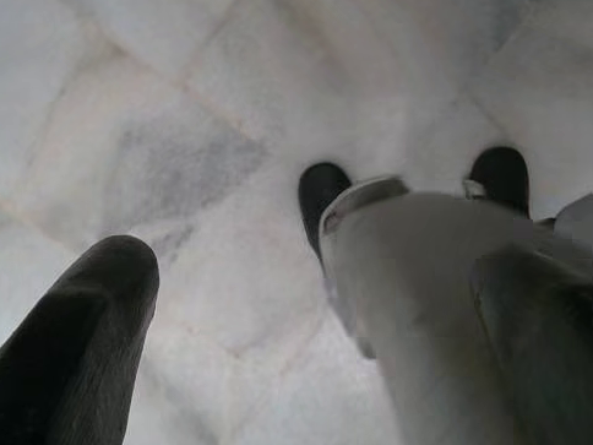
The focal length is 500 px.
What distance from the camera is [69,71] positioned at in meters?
0.570

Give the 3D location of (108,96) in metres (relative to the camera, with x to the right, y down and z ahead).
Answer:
(-0.217, -0.146, 0.574)

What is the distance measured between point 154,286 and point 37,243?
1.888 feet

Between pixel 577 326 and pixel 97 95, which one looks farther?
pixel 97 95

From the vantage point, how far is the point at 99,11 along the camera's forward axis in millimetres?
562

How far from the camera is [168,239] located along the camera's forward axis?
59.9cm

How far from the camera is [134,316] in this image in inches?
3.34

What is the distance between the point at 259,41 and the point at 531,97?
0.315 meters

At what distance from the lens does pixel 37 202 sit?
1.941 feet

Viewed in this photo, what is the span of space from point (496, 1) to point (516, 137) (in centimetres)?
15.2

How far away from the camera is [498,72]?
0.573m

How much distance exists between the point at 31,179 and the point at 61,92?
4.32 inches

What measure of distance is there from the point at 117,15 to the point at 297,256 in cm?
34.4

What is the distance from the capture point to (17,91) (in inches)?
22.54

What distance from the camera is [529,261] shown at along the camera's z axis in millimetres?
92

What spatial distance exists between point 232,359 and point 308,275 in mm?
145

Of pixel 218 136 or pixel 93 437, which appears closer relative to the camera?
pixel 93 437

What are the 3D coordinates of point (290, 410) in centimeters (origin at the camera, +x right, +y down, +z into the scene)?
(-0.7, 23.9, 63.0)

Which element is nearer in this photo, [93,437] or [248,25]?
[93,437]

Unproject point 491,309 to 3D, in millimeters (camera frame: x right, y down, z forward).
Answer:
(37, 17, 96)

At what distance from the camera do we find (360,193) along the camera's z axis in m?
0.317
